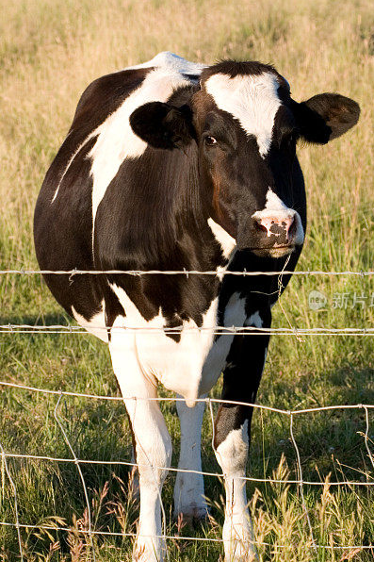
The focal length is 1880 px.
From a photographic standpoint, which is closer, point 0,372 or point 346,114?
point 346,114

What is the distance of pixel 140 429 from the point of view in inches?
279

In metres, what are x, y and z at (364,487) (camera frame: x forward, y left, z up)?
(7.78, -0.73, -0.85)

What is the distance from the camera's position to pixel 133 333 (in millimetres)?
7184

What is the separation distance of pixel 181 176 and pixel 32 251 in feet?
20.1

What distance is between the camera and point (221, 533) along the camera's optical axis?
7.43 meters

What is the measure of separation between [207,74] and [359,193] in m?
6.34

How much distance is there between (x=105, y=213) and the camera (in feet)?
25.0

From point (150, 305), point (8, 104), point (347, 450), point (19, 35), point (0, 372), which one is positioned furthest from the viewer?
point (19, 35)

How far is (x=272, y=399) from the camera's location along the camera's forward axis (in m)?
9.63

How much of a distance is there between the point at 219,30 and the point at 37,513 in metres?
13.5

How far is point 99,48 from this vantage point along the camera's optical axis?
1808 cm

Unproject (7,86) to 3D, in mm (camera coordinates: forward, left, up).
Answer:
(19666, 1875, 2027)

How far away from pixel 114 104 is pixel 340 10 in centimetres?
1445

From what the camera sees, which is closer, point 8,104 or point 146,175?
point 146,175

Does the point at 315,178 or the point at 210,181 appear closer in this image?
the point at 210,181

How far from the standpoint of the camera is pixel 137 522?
754 cm

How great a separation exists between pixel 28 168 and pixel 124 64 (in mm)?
2716

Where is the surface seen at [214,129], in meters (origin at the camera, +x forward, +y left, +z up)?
(6.49, -0.09, 0.52)

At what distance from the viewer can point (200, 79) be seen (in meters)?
7.11

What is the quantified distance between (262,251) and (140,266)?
1.38 metres

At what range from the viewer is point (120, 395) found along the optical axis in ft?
29.6

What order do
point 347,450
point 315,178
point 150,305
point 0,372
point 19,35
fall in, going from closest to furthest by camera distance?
point 150,305, point 347,450, point 0,372, point 315,178, point 19,35
